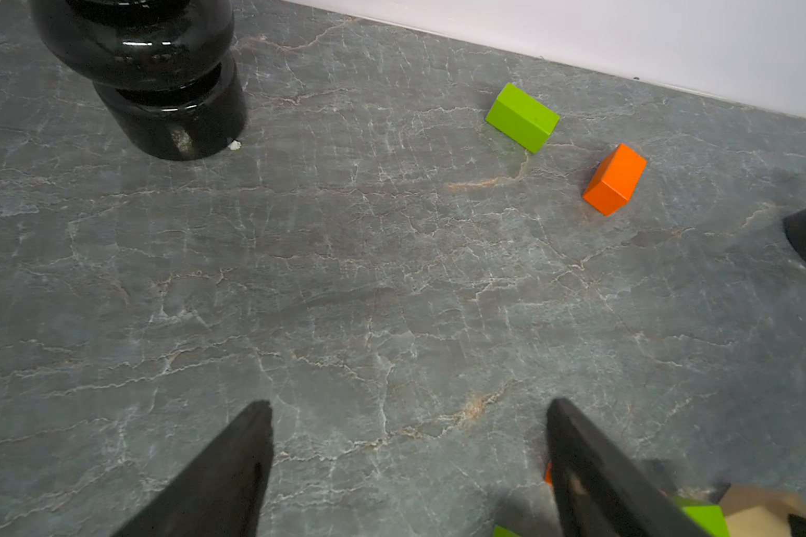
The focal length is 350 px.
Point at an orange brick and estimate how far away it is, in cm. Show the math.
Pixel: (608, 194)
Edges: (599, 210), (632, 150)
Span in pixels = √((632 - 599)² + (210 - 150)²) = 68 px
Actual span ≈ 6.5 cm
Distance = focal length × actual span / span in pixels = 350 × 6.5 / 68 = 33.5 cm
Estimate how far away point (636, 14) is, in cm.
40.1
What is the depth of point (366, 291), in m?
0.259
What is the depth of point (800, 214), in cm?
37.5
